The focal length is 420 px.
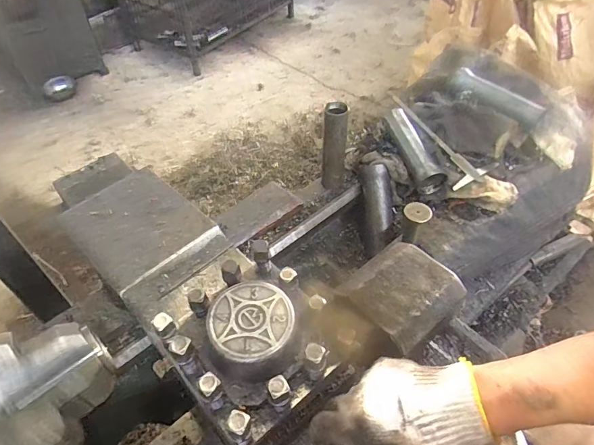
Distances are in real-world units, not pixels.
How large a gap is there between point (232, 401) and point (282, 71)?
246.2 centimetres

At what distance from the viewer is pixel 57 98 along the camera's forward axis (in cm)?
246.1

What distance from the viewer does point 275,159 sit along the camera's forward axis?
1.673 m

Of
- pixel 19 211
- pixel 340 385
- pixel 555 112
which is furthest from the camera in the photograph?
pixel 19 211

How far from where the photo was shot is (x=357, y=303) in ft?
1.733

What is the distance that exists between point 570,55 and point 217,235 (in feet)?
5.444

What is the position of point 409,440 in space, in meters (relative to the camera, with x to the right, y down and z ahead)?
(0.085, 0.165, 0.315)

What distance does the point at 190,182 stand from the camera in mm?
1906

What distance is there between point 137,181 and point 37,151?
5.951 feet

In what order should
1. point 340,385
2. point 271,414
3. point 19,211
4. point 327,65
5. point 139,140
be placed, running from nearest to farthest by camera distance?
point 271,414
point 340,385
point 19,211
point 139,140
point 327,65

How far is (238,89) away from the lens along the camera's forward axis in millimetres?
2476

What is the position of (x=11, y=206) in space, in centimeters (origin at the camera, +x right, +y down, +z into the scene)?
(-139.9, -8.0, 199.1)

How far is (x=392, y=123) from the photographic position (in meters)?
0.836

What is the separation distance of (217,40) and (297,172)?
1447 mm

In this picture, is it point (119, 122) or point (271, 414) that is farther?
point (119, 122)

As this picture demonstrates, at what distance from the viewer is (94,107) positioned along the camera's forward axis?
2408mm

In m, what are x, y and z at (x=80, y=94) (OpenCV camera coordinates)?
(-1.313, -0.775, 2.484)

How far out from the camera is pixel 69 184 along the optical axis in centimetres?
74.9

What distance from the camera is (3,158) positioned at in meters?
2.121

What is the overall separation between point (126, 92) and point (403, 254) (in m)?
2.412

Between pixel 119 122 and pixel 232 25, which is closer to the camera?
pixel 119 122

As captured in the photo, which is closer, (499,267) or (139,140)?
(499,267)

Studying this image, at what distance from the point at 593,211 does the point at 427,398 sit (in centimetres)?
126.2
